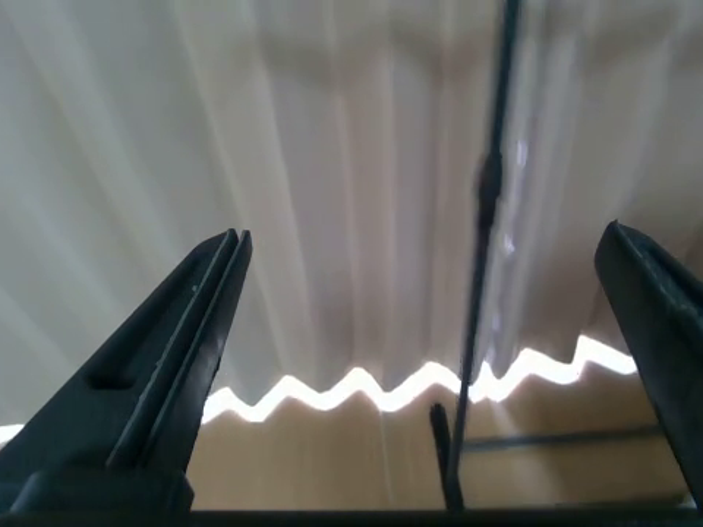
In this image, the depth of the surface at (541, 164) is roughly 0.746 m.
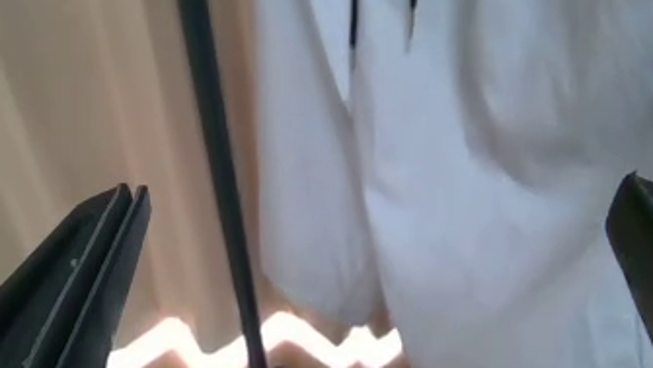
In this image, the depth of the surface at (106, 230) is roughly 0.177 m.
